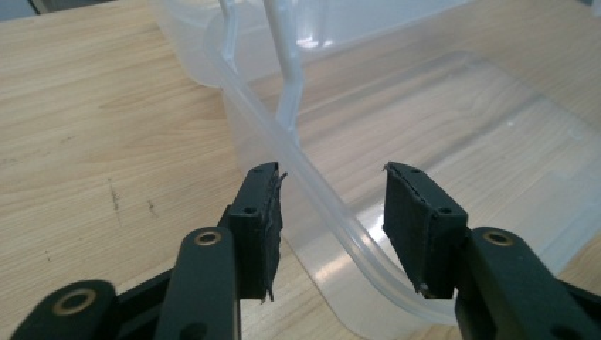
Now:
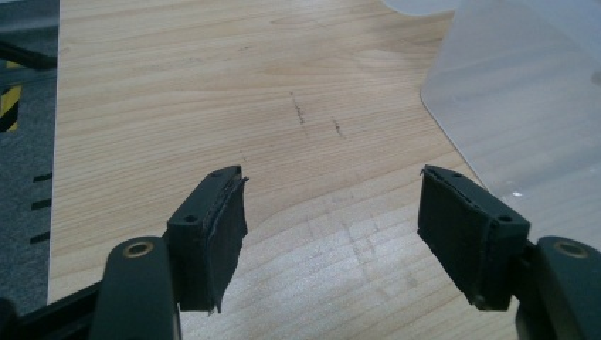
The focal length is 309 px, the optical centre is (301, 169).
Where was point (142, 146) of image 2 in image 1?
out of view
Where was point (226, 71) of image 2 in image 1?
[43, 167]
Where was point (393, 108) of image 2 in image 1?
[209, 177]
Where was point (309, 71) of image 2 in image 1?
[131, 153]
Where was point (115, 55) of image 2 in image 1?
out of view
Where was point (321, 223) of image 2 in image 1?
hidden
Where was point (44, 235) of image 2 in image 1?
out of view
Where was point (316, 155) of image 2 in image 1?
[126, 240]
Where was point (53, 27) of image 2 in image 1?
out of view
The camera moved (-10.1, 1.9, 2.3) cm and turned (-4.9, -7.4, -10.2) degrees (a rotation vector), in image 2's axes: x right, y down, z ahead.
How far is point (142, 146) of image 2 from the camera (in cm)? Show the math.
Same point in image 1: out of view, so can't triangulate
Estimated depth ≈ 18.8 cm
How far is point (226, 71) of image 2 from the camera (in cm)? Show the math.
Same point in image 1: (43, 167)
Lens distortion: small
Corrected for the turn = (43, 167) rotated by (4.9, 7.4, 10.2) degrees = (108, 103)
Disparity in x = 108 − 226 = -118 px
Pixels from centre = 108 − 301 = -193 px
Depth = (focal length × move right − pixels from centre × move ahead) ÷ disparity = (309 × (-10.1) − (-193) × 2.3) ÷ (-118) = (-3120.9 − (-443.9)) ÷ (-118) = -2677 ÷ (-118) = 22.7 cm
